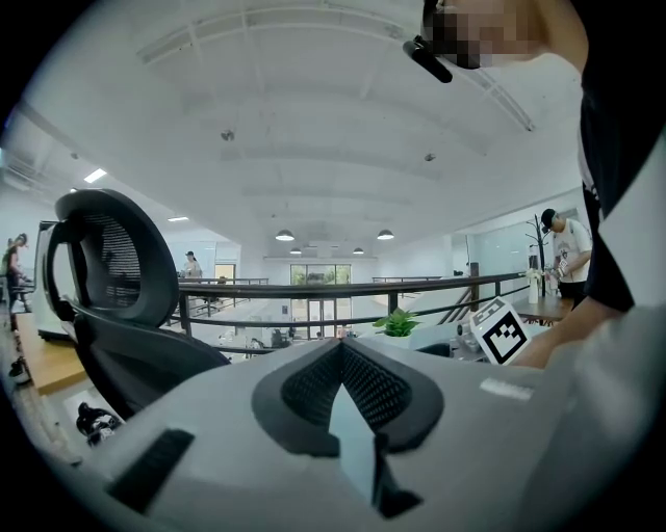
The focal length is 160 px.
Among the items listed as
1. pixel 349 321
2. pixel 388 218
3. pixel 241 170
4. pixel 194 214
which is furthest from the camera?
pixel 388 218

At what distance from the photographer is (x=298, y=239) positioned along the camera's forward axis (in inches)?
254.98

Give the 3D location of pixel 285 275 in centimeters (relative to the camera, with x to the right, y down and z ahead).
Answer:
(-218.8, 53.8, 640.5)

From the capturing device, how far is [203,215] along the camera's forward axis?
2747 mm

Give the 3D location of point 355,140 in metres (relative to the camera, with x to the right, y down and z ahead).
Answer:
(0.348, -2.447, 2.671)

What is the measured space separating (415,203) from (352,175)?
2553 mm

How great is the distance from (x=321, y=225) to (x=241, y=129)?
4.404m

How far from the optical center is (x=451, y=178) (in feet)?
11.050

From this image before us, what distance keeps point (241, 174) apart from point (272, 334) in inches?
268.38

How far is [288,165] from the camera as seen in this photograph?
10.847 feet

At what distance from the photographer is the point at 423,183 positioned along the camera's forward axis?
3.856 meters

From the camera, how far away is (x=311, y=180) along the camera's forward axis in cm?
393.8

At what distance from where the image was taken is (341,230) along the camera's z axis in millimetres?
6486

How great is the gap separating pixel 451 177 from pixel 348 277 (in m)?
4.937

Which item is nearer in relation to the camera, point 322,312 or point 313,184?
point 313,184

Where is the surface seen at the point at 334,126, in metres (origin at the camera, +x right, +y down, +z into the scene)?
(-0.060, -2.485, 2.321)

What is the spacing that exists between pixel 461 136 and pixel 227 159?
4.934 meters

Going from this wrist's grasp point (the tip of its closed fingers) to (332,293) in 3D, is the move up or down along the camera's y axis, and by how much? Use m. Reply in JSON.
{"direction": "down", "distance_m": 0.127}

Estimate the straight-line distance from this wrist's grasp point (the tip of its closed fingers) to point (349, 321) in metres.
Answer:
0.990

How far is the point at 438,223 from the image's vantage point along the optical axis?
4092 millimetres

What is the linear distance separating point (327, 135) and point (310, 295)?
10.226ft

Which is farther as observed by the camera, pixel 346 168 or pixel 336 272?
pixel 336 272

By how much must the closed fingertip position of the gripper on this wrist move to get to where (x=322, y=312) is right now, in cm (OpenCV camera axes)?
(-84.3, 256.2, 800.0)

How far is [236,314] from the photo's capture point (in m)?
3.758

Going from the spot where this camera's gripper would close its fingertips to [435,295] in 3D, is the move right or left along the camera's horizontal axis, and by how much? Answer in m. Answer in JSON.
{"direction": "right", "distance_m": 1.929}

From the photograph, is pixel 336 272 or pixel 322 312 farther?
pixel 322 312

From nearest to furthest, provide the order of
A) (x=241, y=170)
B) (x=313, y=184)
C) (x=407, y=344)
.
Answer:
(x=407, y=344) → (x=241, y=170) → (x=313, y=184)
